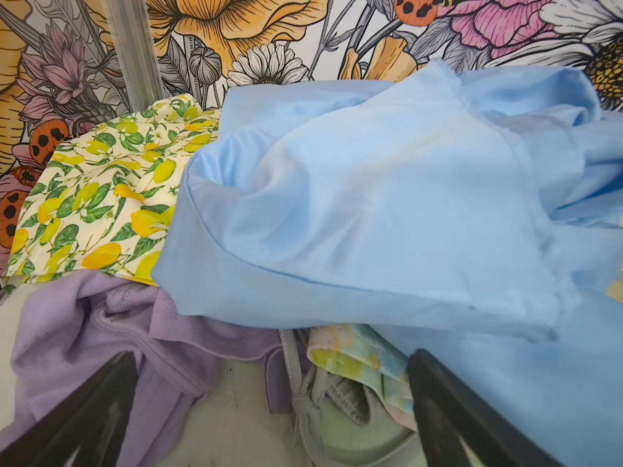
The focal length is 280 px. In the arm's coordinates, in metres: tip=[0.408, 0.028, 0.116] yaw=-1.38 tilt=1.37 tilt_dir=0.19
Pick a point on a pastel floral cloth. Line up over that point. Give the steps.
Pastel floral cloth: pixel (355, 357)
Going straight down, the gripper lands at: (267, 458)
Gap right in the image: about 0.042 m
Gap up in the image: about 0.021 m
Image right, in the arm's axes = (cos(yaw), sin(yaw)) = (cos(-1.38), sin(-1.38)) = (0.190, -0.982)
Image up, in the arm's axes = (-sin(yaw), cos(yaw)) = (0.982, 0.190)
Move = gap right * image right + gap up * image up = 0.042 * (0.190, -0.982) + 0.021 * (0.982, 0.190) = (0.029, -0.037) m
New position = tip + move = (0.408, 0.028) + (0.029, -0.037) = (0.437, -0.009) m
Distance to move = sqrt(0.029^2 + (-0.037)^2) = 0.047 m
Lined up already (within 0.02 m)? 0.047 >= 0.02, so no
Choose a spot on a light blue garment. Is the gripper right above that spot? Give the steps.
Light blue garment: pixel (381, 206)
Going straight down, the gripper lands at: (267, 458)
Gap right in the image: about 0.043 m
Gap up in the image: about 0.044 m
Image right, in the arm's axes = (cos(yaw), sin(yaw)) = (cos(-1.38), sin(-1.38)) = (0.190, -0.982)
Image up, in the arm's axes = (-sin(yaw), cos(yaw)) = (0.982, 0.190)
Move = gap right * image right + gap up * image up = 0.043 * (0.190, -0.982) + 0.044 * (0.982, 0.190) = (0.051, -0.034) m
New position = tip + move = (0.408, 0.028) + (0.051, -0.034) = (0.459, -0.006) m
Distance to move = sqrt(0.051^2 + (-0.034)^2) = 0.061 m
Lined up (within 0.02 m)? 0.061 >= 0.02, so no
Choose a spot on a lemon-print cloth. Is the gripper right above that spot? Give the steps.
Lemon-print cloth: pixel (101, 206)
Going straight down, the gripper lands at: (267, 458)
Gap right in the image: about -0.120 m
Gap up in the image: about 0.116 m
Image right, in the arm's axes = (cos(yaw), sin(yaw)) = (cos(-1.38), sin(-1.38)) = (0.190, -0.982)
Image up, in the arm's axes = (-sin(yaw), cos(yaw)) = (0.982, 0.190)
Move = gap right * image right + gap up * image up = -0.120 * (0.190, -0.982) + 0.116 * (0.982, 0.190) = (0.091, 0.140) m
New position = tip + move = (0.408, 0.028) + (0.091, 0.140) = (0.499, 0.168) m
Distance to move = sqrt(0.091^2 + 0.140^2) = 0.167 m
Lined up (within 0.02 m)? 0.167 >= 0.02, so no
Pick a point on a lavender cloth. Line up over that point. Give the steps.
Lavender cloth: pixel (91, 335)
Going straight down, the gripper lands at: (267, 458)
Gap right in the image: about -0.104 m
Gap up in the image: about 0.045 m
Image right, in the arm's axes = (cos(yaw), sin(yaw)) = (cos(-1.38), sin(-1.38)) = (0.190, -0.982)
Image up, in the arm's axes = (-sin(yaw), cos(yaw)) = (0.982, 0.190)
Move = gap right * image right + gap up * image up = -0.104 * (0.190, -0.982) + 0.045 * (0.982, 0.190) = (0.024, 0.111) m
New position = tip + move = (0.408, 0.028) + (0.024, 0.111) = (0.432, 0.139) m
Distance to move = sqrt(0.024^2 + 0.111^2) = 0.114 m
Lined up already (within 0.02 m)? 0.114 >= 0.02, so no
